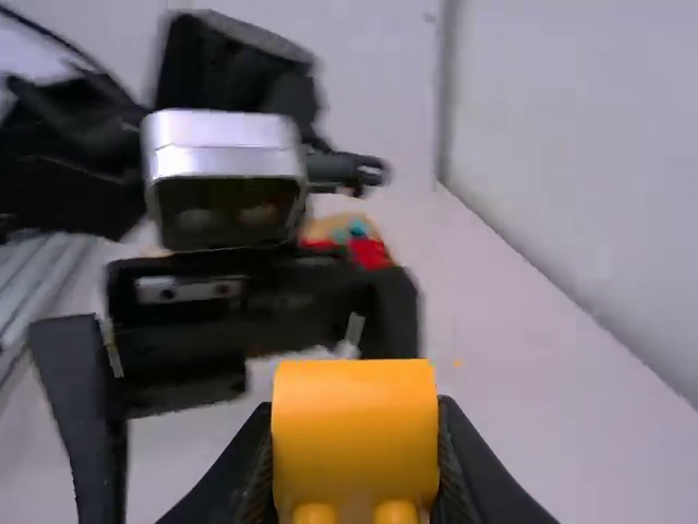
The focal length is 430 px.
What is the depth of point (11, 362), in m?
0.484
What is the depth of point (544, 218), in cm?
61.3
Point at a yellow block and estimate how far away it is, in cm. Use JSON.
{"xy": [356, 426], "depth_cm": 7.5}
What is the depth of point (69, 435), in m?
0.118
